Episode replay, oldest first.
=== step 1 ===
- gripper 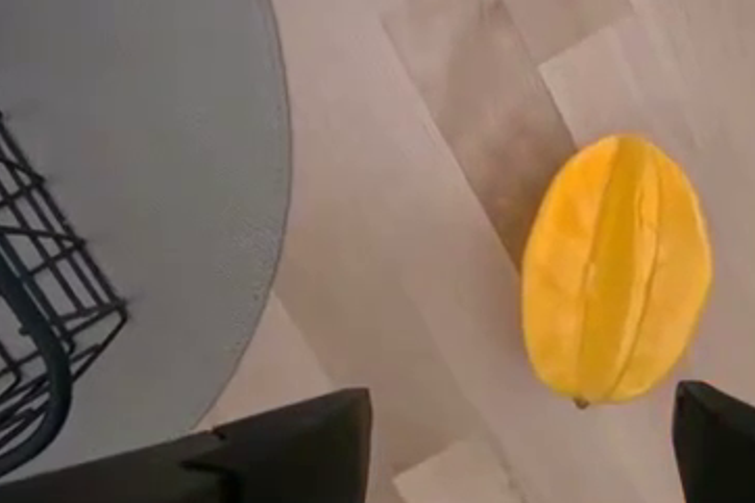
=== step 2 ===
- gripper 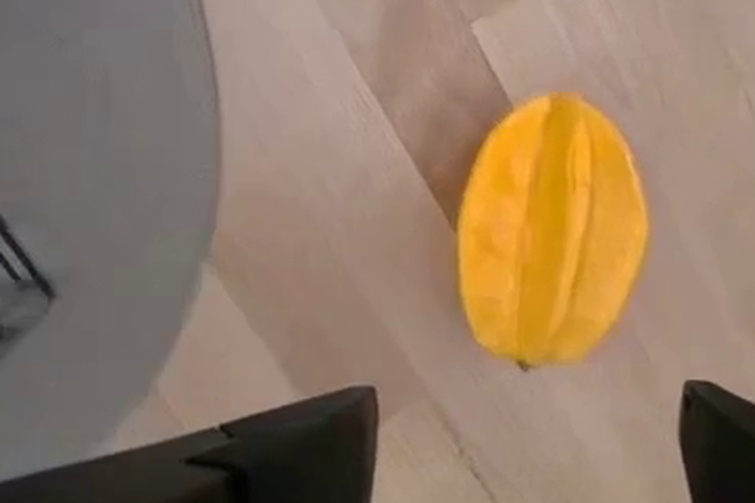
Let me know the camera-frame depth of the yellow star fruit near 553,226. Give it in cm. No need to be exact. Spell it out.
twenty-four centimetres

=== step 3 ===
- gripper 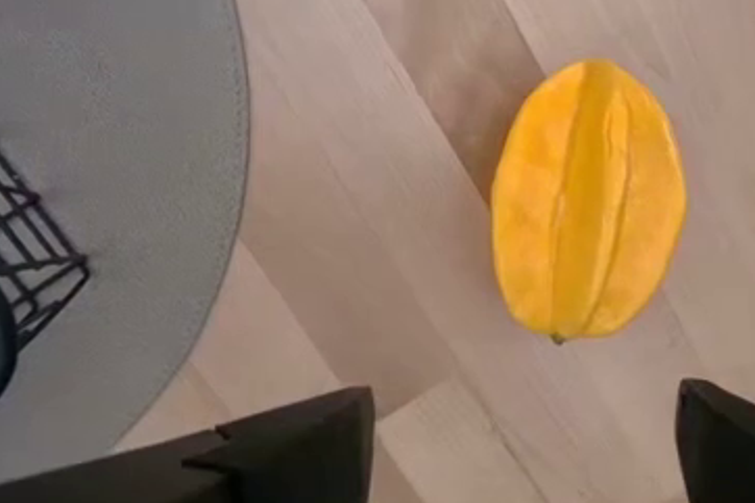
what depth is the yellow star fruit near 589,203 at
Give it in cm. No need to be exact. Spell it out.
twenty-three centimetres

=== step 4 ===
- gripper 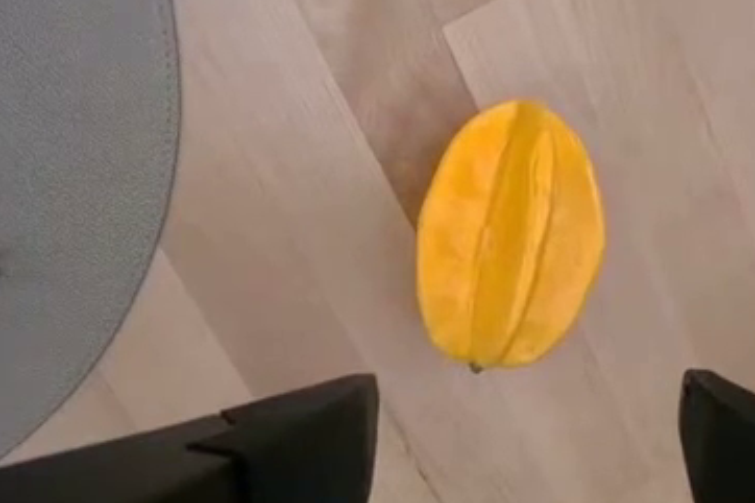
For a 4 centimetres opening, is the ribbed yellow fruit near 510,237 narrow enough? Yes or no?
no

